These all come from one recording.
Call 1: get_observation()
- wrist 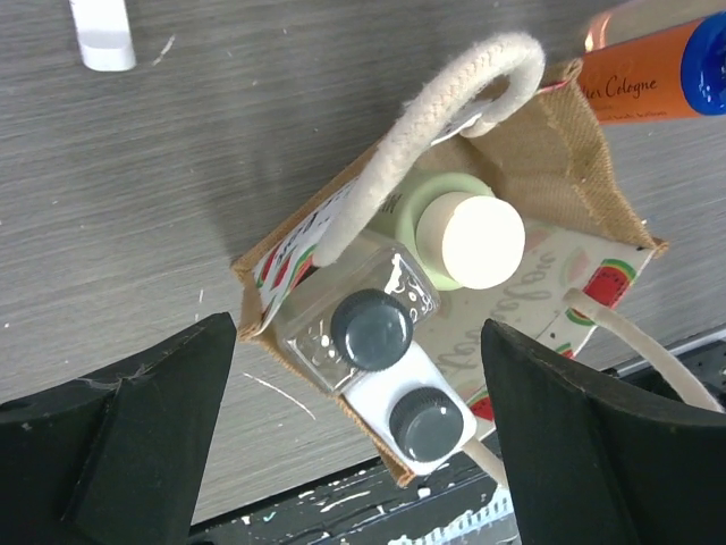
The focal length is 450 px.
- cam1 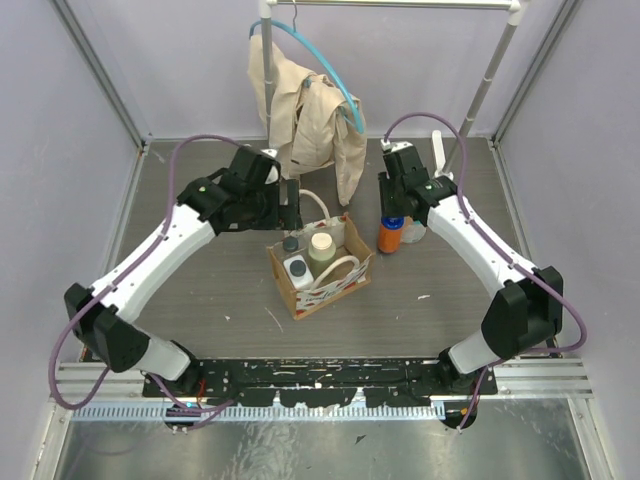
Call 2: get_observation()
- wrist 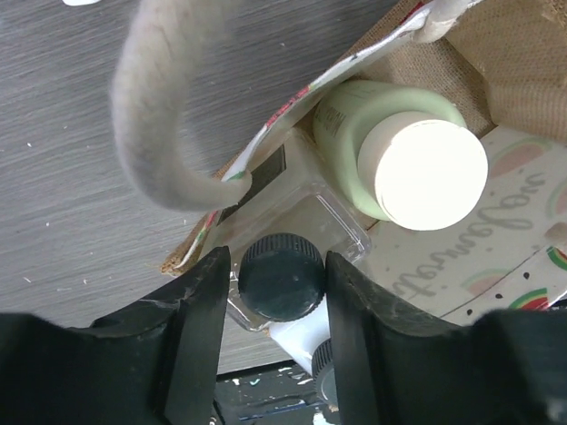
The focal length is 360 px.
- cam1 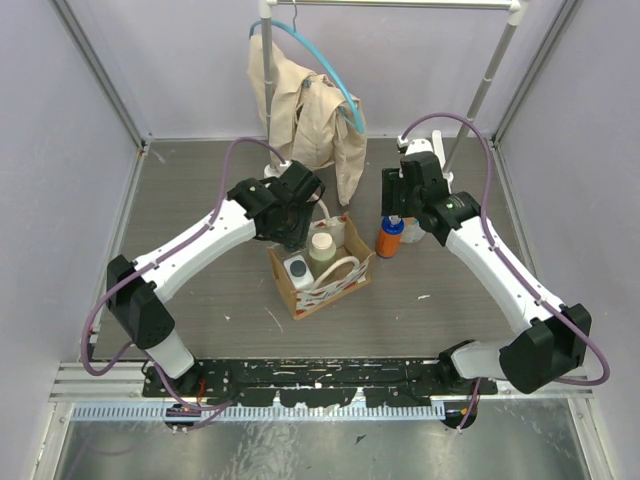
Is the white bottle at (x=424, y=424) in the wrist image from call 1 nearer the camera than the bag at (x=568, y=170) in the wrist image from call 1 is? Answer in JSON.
{"estimate": true}
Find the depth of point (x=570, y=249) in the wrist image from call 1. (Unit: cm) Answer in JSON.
{"estimate_cm": 31.6}
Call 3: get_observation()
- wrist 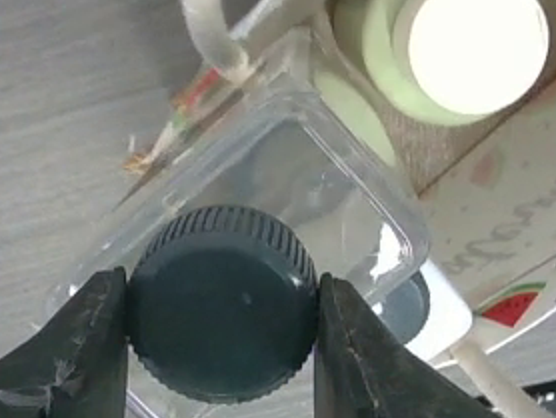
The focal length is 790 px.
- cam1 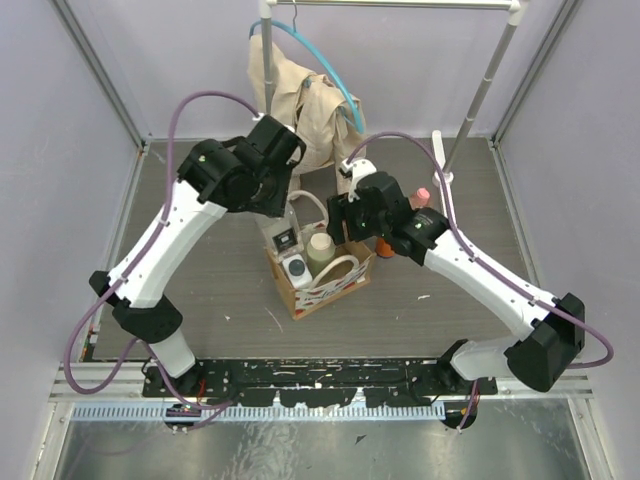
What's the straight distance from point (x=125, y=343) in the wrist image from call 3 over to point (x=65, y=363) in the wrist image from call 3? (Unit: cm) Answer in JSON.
{"estimate_cm": 3.6}
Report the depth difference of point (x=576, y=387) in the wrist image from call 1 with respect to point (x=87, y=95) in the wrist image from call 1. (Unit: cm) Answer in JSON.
{"estimate_cm": -20.4}
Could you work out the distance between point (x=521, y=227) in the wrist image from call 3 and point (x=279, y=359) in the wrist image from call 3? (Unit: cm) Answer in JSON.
{"estimate_cm": 25.5}
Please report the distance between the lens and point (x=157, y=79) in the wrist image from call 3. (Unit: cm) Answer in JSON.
{"estimate_cm": 42.7}
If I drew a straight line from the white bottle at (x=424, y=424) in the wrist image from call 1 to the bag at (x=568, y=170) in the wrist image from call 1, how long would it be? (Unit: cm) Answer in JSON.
{"estimate_cm": 16.5}
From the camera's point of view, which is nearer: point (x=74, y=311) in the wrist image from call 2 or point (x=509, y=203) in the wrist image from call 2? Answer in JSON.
{"estimate": "point (x=509, y=203) in the wrist image from call 2"}
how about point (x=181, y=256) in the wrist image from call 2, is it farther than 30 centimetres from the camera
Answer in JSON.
{"estimate": false}
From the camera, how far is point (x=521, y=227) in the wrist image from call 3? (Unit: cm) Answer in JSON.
{"estimate_cm": 36.7}
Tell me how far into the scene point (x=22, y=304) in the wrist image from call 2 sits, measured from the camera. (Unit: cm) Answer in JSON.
{"estimate_cm": 35.8}
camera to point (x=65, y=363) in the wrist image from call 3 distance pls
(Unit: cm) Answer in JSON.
{"estimate_cm": 9.7}
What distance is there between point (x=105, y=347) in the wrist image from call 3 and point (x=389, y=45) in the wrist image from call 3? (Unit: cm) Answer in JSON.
{"estimate_cm": 22.0}
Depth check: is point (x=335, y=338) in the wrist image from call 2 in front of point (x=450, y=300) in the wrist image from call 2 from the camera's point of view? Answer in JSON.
{"estimate": true}
